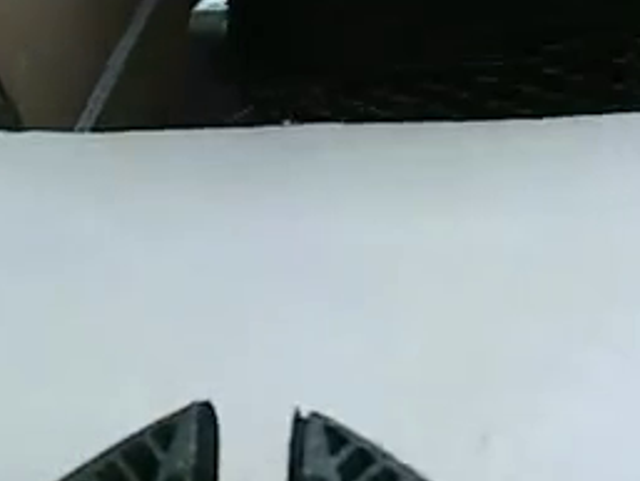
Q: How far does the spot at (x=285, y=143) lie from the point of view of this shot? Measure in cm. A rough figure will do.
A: Maybe 47 cm.
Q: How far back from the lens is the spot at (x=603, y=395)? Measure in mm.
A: I'd estimate 346 mm.
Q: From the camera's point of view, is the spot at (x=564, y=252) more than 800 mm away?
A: no
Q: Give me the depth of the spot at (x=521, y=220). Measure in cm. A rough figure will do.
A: I'd say 41 cm.
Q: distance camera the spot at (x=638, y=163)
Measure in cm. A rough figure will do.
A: The camera is 42 cm from the spot at (x=638, y=163).
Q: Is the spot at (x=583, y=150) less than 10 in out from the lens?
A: no
